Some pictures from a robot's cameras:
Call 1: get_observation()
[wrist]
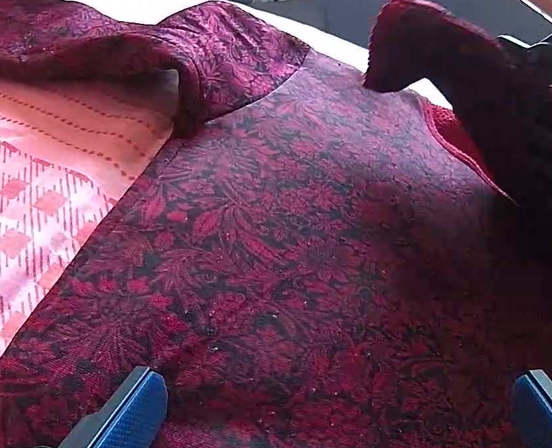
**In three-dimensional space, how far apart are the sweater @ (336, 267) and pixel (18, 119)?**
20.0 centimetres.

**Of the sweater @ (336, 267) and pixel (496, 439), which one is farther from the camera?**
The sweater @ (336, 267).

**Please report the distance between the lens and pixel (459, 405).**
13.8 centimetres.

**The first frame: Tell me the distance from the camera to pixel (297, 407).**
12.5 centimetres.

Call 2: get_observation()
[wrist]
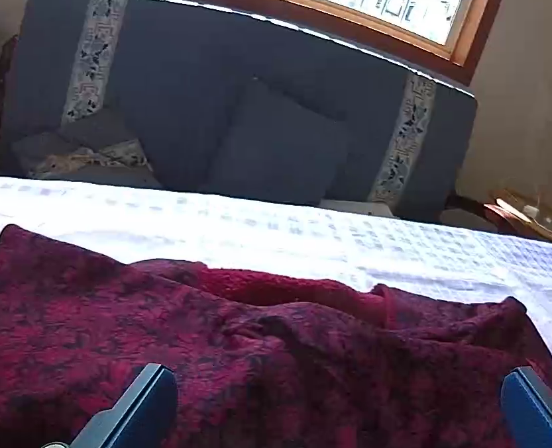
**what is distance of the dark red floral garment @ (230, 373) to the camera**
19.1 centimetres.

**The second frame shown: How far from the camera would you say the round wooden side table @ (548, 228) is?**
116.1 centimetres.

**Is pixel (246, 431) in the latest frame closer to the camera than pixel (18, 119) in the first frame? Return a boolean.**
True

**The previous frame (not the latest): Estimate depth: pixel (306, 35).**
46.4 centimetres.

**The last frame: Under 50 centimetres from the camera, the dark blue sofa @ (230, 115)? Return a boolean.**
False

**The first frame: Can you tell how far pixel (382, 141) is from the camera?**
27.8 centimetres.

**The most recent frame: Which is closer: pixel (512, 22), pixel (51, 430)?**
Pixel (51, 430).

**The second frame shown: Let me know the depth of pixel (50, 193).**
40.4 centimetres.

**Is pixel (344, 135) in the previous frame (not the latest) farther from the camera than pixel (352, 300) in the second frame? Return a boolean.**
False

